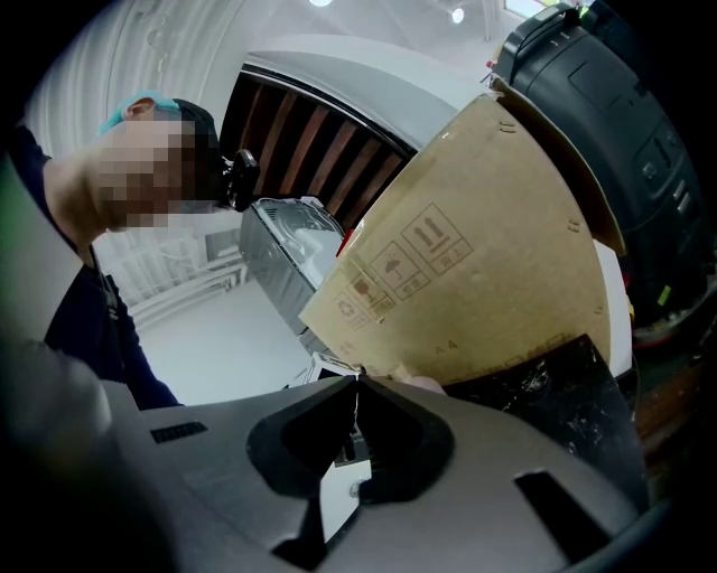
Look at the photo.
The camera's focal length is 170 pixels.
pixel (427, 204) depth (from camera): 16.1 cm.
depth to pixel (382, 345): 29.1 cm.
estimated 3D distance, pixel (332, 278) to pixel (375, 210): 13.1 cm.
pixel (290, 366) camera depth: 221.9 cm.
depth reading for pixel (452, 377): 25.0 cm.
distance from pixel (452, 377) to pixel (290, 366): 247.2 cm.
